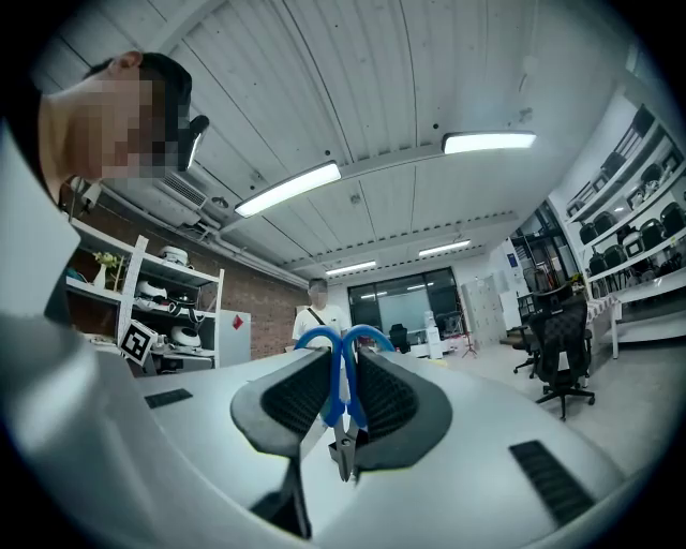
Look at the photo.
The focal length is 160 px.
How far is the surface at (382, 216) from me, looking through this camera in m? 2.68 meters, roughly.
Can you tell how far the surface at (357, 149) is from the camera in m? I'd say 1.52 meters.
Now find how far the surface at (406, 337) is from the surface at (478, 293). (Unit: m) Just about 2.34 meters.
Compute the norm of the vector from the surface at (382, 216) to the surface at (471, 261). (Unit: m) 3.66 meters or so.
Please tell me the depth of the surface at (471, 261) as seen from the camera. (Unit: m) The depth is 4.24 meters.
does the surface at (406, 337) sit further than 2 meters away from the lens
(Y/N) Y.
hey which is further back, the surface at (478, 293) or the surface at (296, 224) The surface at (478, 293) is more distant.
